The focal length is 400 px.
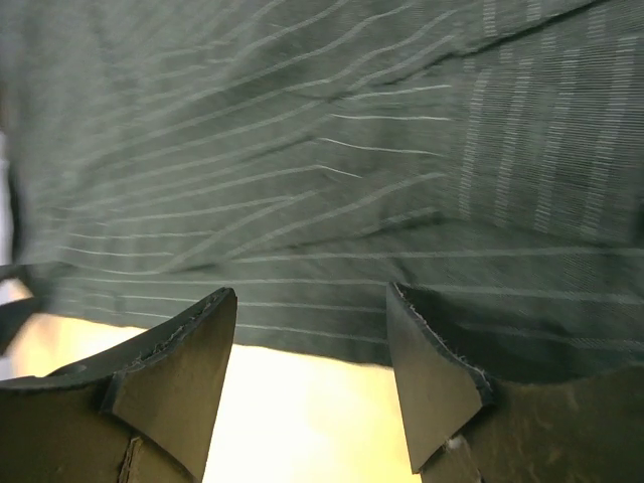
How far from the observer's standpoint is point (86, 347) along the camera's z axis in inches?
13.87

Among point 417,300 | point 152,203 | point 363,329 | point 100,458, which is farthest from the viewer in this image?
point 152,203

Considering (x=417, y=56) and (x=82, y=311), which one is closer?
(x=417, y=56)

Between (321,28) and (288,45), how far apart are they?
2.0cm

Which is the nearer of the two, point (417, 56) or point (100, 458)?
point (100, 458)

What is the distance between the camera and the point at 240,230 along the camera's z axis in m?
0.206

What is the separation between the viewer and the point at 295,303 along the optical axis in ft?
0.593

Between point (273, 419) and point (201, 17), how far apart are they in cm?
21.5

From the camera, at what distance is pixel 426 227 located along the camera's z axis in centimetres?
13.5

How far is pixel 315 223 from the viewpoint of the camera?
171 millimetres

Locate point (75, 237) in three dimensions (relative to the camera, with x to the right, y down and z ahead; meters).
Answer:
(-0.226, -0.006, 0.360)

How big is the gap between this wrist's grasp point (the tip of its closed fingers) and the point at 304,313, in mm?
30

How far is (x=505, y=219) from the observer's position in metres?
0.116

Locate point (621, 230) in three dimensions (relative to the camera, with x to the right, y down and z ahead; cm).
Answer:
(7.4, -0.3, 9.7)

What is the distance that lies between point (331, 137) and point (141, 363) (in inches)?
4.49

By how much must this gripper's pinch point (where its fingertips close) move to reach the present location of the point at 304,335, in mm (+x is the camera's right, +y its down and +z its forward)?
(-3, 21, 28)

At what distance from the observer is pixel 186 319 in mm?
108

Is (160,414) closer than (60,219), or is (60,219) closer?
(160,414)

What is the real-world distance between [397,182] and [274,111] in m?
0.077

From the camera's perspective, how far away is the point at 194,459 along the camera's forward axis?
0.102 meters

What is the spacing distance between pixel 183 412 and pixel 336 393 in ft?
0.279

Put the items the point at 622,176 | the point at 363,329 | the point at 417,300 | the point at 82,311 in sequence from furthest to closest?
the point at 82,311, the point at 363,329, the point at 417,300, the point at 622,176

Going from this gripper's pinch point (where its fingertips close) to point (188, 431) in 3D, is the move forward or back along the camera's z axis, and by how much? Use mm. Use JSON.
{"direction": "back", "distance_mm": 52}

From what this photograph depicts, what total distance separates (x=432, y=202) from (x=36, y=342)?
501 mm

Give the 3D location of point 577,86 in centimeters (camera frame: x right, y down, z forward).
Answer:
(6.4, -4.0, 10.0)

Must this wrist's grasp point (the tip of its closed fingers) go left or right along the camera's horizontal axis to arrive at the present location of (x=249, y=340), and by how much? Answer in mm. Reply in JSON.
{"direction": "left", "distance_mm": 33}

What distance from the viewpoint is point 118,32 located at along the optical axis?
285mm
